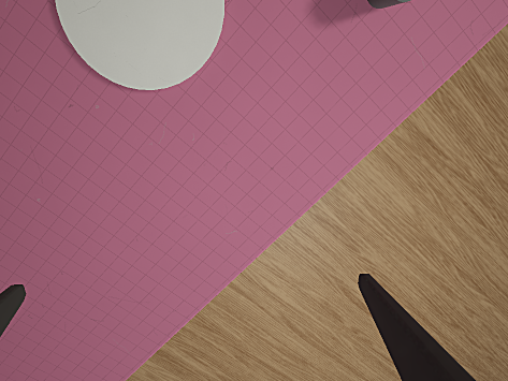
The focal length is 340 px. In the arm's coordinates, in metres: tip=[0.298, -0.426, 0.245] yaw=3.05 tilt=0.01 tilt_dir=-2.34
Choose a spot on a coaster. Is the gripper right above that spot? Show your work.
Coaster: pixel (143, 34)
Going straight down, the gripper lands at: (210, 143)
Gap right in the picture ≈ -0.038 m
Gap up in the picture ≈ 0.069 m
Picture right, in the arm's axes = (cos(yaw), sin(yaw)) = (cos(3.05), sin(3.05)) = (-0.996, 0.091)
Picture up, in the arm's axes = (-sin(yaw), cos(yaw)) = (-0.091, -0.996)
Move = gap right × picture right + gap up × picture up = -0.038 × (-0.996, 0.091) + 0.069 × (-0.091, -0.996) = (0.032, -0.072) m
New position = tip + move = (0.298, -0.426) + (0.032, -0.072) = (0.330, -0.498) m
Distance to move = √(0.032² + (-0.072)²) = 0.079 m
Lined up (within 0.02 m)? 0.079 ≥ 0.02, so no
